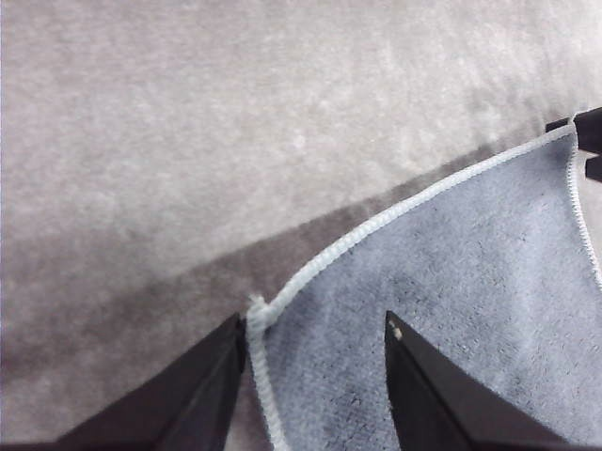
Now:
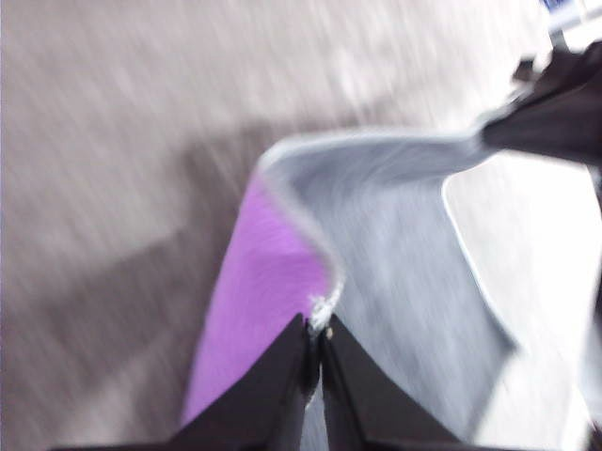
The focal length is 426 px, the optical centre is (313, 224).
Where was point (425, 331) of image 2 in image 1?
[569, 416]
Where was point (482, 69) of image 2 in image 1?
out of view
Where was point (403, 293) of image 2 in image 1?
[547, 371]
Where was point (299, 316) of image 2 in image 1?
on the gripper
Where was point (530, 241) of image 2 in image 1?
out of view
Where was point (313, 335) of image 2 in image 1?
on the gripper
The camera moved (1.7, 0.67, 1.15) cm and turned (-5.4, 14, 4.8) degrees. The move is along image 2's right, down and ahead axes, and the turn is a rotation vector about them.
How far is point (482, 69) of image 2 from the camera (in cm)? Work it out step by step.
Match in image 1: out of view, so can't triangulate
Depth by eye ≈ 41.2 cm
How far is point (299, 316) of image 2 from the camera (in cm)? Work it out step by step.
Match in image 1: it moves with the camera, so can't triangulate
Depth by eye ≈ 12.4 cm
